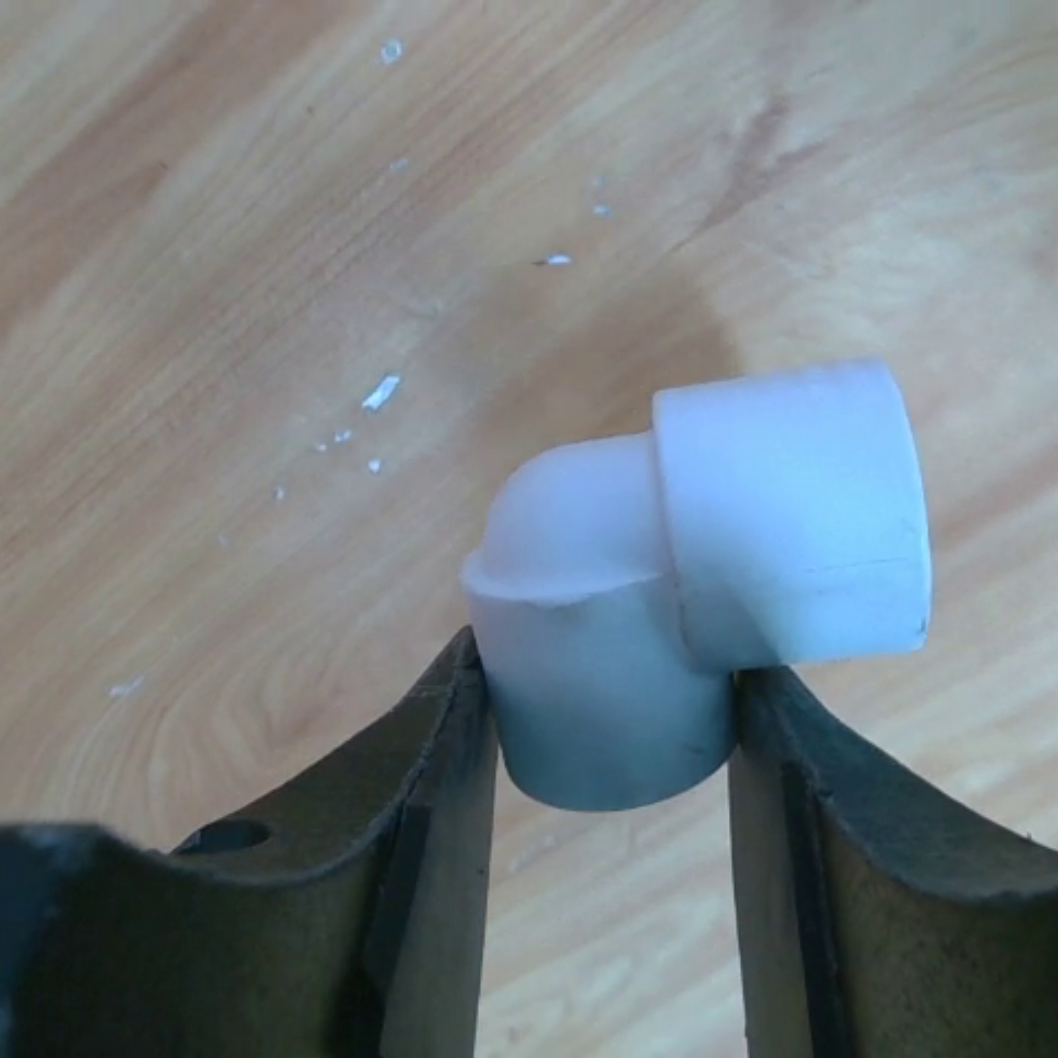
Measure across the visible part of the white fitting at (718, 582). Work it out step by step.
Real span ~ 5.7 cm
Edges: (476, 640), (926, 533)
Apparent span = sqrt((926 - 476)**2 + (640 - 533)**2) = 463 px
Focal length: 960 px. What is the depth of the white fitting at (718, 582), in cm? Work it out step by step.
Distance = focal length * real span / apparent span = 960 * 5.7 / 463 = 11.8 cm
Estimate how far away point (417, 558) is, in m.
0.178
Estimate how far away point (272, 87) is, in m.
0.148
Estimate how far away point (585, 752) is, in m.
0.122
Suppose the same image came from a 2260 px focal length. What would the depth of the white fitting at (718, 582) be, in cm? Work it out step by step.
Distance = focal length * real span / apparent span = 2260 * 5.7 / 463 = 27.8 cm
